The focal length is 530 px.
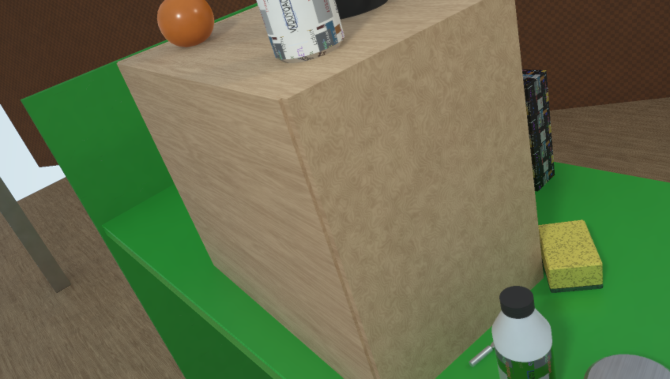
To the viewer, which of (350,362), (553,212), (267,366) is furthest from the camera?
(553,212)

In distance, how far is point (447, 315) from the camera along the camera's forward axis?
1.919ft

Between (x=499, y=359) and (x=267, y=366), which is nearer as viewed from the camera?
(x=499, y=359)

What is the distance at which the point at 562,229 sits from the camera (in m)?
0.70

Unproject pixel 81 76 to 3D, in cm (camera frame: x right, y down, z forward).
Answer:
(-53.7, -23.9, 111.6)

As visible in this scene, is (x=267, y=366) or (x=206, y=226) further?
(x=206, y=226)

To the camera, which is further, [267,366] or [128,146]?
[128,146]

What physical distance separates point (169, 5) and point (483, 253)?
0.49 metres

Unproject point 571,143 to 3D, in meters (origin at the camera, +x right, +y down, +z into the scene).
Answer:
(1.216, -0.237, 2.705)

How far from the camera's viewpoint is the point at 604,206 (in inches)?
30.77

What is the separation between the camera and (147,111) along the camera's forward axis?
754 millimetres

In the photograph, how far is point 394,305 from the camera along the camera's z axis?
1.731 feet

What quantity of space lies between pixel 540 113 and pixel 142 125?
866mm

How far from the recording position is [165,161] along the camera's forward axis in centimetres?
82.3

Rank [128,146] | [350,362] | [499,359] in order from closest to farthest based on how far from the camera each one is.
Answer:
[499,359] → [350,362] → [128,146]

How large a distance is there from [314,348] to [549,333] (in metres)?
0.30

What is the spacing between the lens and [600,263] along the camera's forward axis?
24.79 inches

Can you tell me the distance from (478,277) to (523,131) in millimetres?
172

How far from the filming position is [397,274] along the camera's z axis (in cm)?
51.8

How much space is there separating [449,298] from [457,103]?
215 mm

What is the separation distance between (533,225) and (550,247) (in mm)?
55

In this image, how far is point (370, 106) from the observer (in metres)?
0.45

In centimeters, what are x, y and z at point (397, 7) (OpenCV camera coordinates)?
(6.8, -19.7, 56.9)
